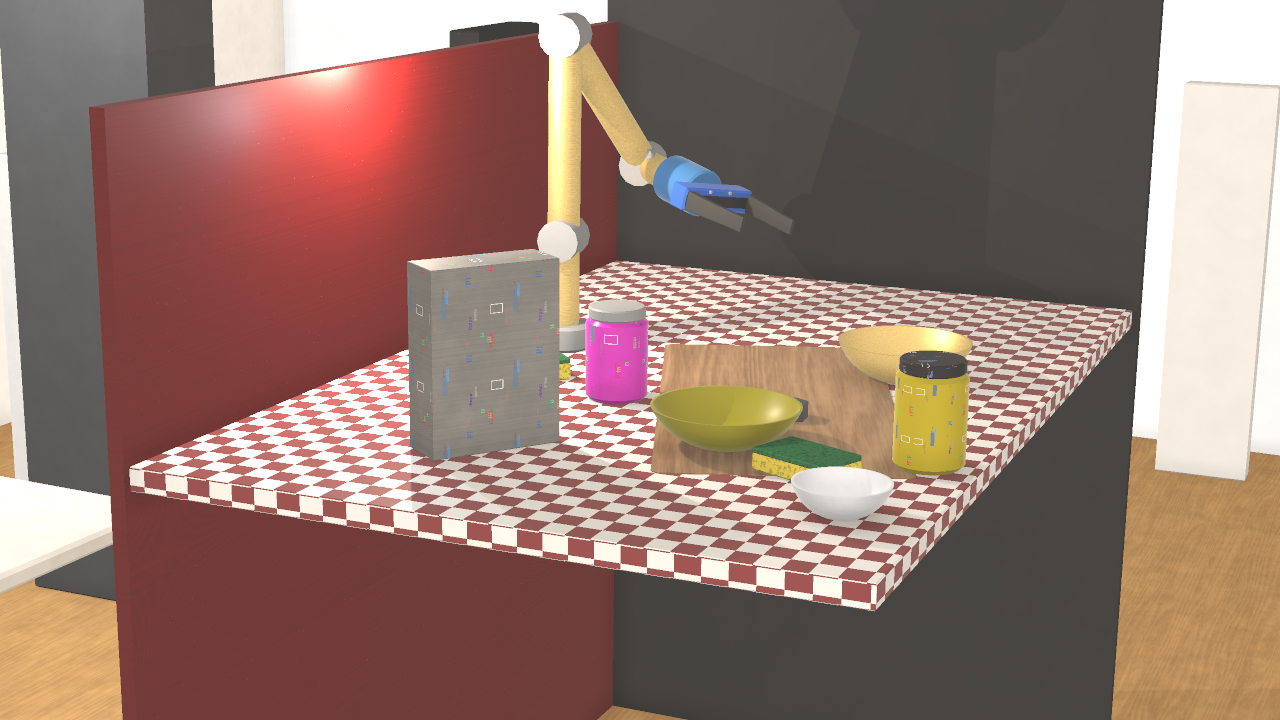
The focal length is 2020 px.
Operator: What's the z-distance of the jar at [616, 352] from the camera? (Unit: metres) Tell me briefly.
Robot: It's roughly 2.48m from the lens.
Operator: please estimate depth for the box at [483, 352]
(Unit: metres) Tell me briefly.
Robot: Roughly 2.27m.
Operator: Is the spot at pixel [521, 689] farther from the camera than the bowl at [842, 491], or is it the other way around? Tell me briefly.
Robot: That's the spot at pixel [521, 689].
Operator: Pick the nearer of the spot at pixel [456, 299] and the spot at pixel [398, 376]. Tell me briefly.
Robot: The spot at pixel [456, 299] is closest.
